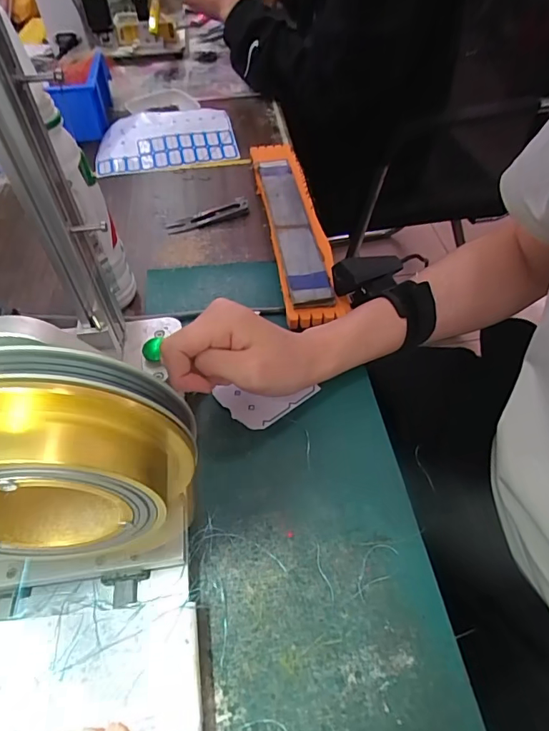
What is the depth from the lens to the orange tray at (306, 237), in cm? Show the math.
Opposite edges: (276, 144), (321, 324)
Actual span across the view ≈ 21.8 cm
Apparent span = √((321 - 276)² + (324 - 144)²) = 186 px
Focal length ≈ 470 px
Depth = focal length · actual span / apparent span = 470 · 21.8 / 186 = 55.1 cm
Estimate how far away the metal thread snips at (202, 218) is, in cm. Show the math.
Opposite edges: (168, 233), (248, 204)
Actual span across the view ≈ 10.4 cm
Apparent span = √((248 - 168)² + (233 - 204)²) = 85 px
Depth = focal length · actual span / apparent span = 470 · 10.4 / 85 = 57.5 cm
